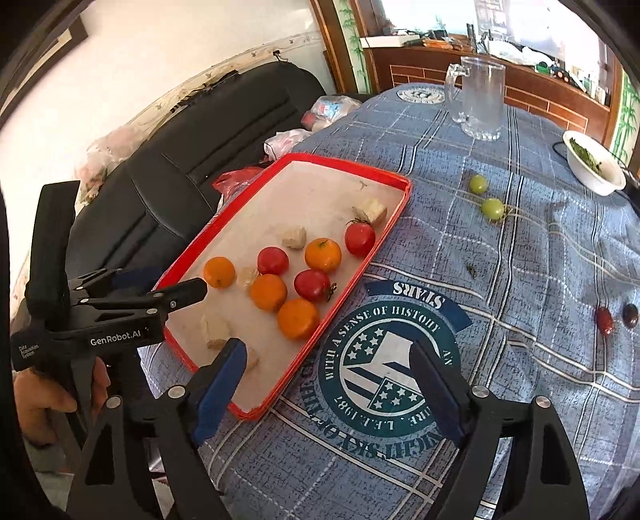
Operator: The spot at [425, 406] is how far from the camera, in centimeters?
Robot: 16.4
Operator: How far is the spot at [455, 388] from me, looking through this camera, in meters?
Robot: 0.072
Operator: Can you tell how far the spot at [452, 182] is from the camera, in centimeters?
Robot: 28.4
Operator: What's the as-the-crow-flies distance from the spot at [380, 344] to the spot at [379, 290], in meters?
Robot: 0.051
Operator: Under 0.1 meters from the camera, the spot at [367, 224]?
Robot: No
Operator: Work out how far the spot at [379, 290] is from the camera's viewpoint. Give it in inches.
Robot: 8.9
